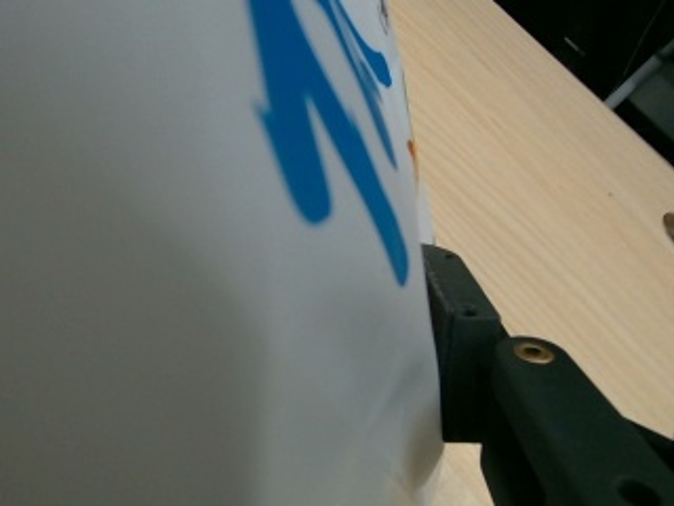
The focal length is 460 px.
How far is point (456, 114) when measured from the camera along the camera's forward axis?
32.6 cm

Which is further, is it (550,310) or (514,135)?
(514,135)

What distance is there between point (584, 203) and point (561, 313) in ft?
0.363

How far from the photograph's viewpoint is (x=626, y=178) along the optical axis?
0.374 m

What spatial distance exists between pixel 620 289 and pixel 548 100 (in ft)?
0.609

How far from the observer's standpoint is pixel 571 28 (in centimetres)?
151.5

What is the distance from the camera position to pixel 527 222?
0.961 ft

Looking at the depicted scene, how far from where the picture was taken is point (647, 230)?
34.4cm

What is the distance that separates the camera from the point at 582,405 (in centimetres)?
6.2

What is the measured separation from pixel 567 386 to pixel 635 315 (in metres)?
0.270

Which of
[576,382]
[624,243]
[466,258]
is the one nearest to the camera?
[576,382]

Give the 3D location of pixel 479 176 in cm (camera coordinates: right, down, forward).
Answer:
(9.4, -5.1, 29.9)

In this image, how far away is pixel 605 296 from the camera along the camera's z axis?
0.284 metres

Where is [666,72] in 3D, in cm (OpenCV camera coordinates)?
(92.8, -50.7, 126.5)

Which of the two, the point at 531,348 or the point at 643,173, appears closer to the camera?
the point at 531,348

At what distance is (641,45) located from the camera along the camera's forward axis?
4.700 ft
